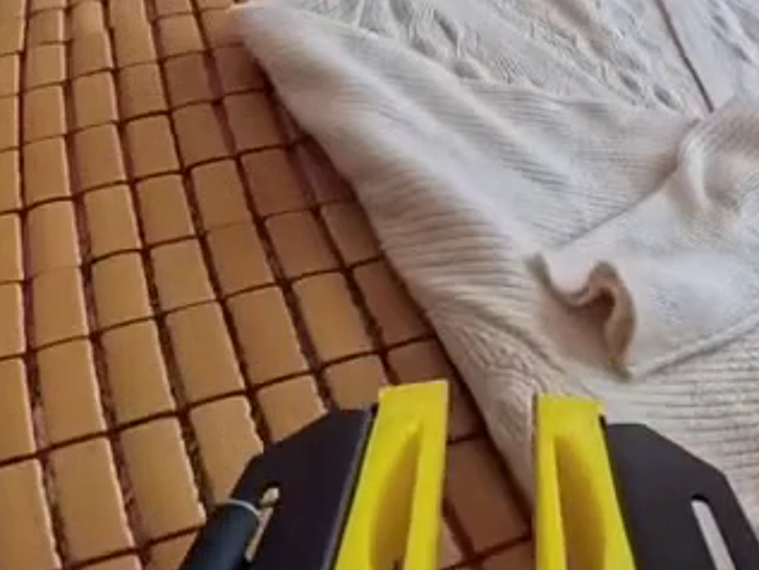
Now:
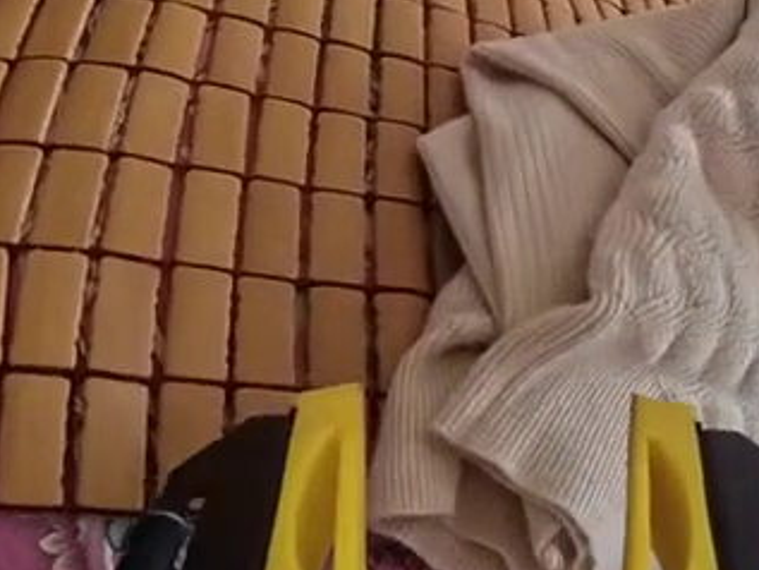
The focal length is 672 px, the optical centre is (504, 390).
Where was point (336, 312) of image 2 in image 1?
out of view
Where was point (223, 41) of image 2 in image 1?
out of view
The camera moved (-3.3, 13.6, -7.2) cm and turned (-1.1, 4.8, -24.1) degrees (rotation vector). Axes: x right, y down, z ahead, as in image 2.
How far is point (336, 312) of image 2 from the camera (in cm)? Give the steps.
Same point in image 1: out of view, so can't triangulate
Depth by eye ≈ 21.1 cm
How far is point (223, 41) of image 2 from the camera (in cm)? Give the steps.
Same point in image 1: out of view, so can't triangulate
Depth by eye ≈ 22.0 cm
